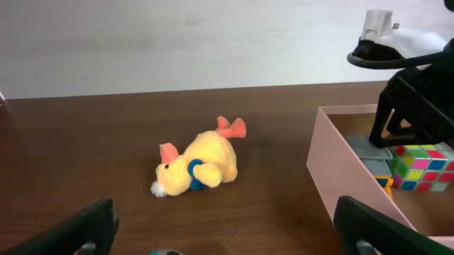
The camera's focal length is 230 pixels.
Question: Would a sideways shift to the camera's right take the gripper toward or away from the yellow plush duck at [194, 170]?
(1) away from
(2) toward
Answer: 1

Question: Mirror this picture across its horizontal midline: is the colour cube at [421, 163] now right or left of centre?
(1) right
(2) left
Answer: 1

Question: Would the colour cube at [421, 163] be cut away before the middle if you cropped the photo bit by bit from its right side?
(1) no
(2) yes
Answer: 2

